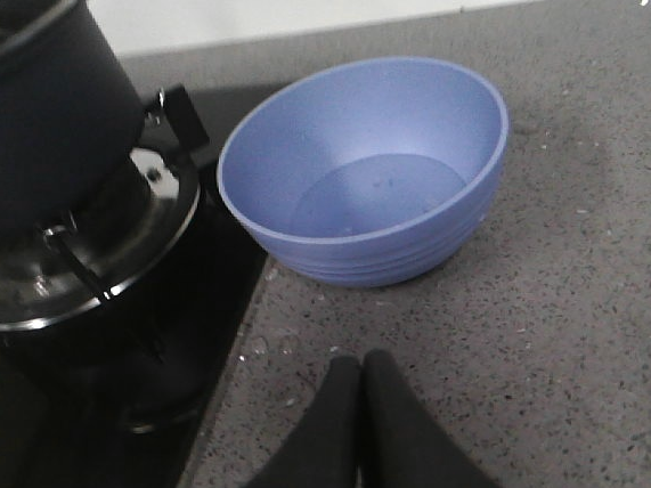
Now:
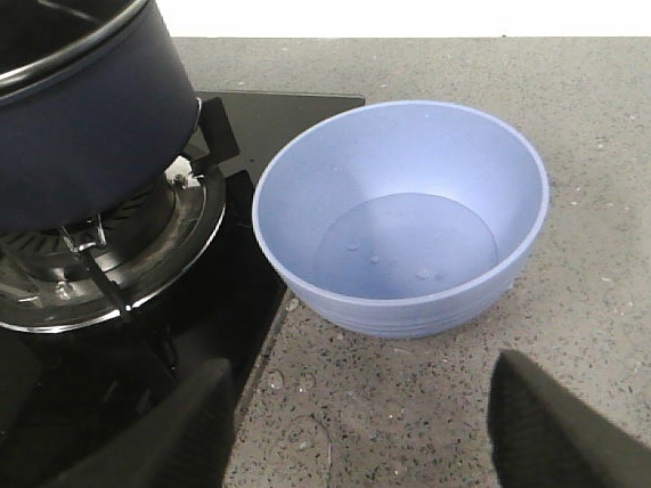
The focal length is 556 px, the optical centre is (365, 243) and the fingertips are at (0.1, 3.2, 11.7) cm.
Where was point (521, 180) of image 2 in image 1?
[482, 119]
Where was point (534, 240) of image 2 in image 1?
[499, 161]
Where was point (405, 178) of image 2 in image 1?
[374, 140]
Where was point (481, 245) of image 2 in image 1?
[451, 187]
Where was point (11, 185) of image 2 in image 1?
out of view
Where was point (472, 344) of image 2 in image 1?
[453, 288]
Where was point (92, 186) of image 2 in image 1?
[43, 179]
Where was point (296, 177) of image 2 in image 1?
[262, 145]
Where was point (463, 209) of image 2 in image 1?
[433, 161]
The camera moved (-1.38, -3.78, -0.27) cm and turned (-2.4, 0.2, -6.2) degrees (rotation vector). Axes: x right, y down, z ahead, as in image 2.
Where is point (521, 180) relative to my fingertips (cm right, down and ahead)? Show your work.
Same point in image 1: (482, 119)
Lens distortion: small
With the camera's turn undone = (482, 119) rotated by (2.4, -0.2, 6.2) degrees = (495, 108)
Shift in y = 108 - 180 = -72 px
Pixels from centre = 108 - 243 = -135 px
Depth = (focal length * move down - pixels from centre * move ahead) / shift = (556 * (-3.78) - (-135) * (-0.27)) / (-72) = (-2101.68 - 36.45) / (-72) = -2138.13 / (-72) = 29.7 cm
Right of the camera = (x - centre x) * depth / focal length = (521 - 365) * 29.7 / 556 = 8.3 cm
Down from the camera = (y - centre y) * depth / focal length = (180 - 243) * 29.7 / 556 = -3.4 cm
Offset = (right, down, depth) - fingertips = (8.3, -3.4, 29.7) - (0.1, 3.2, 11.7) = (8.2, -6.6, 18.0) cm
Would closing now pinch that exact spot? no
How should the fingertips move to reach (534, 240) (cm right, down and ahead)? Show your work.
Same point in image 1: (499, 161)
Lens distortion: small
With the camera's turn undone = (499, 161) rotated by (2.4, -0.2, 6.2) degrees = (507, 152)
Shift in y = 152 - 240 = -88 px
Pixels from centre = 152 - 243 = -91 px
Depth = (focal length * move down - pixels from centre * move ahead) / shift = (556 * (-3.78) - (-91) * (-0.27)) / (-88) = (-2101.68 - 24.57) / (-88) = -2126.25 / (-88) = 24.2 cm
Right of the camera = (x - centre x) * depth / focal length = (534 - 365) * 24.2 / 556 = 7.4 cm
Down from the camera = (y - centre y) * depth / focal length = (240 - 243) * 24.2 / 556 = -0.1 cm
Offset = (right, down, depth) - fingertips = (7.4, -0.1, 24.2) - (0.1, 3.2, 11.7) = (7.3, -3.3, 12.5) cm
Would closing now pinch that exact spot? no
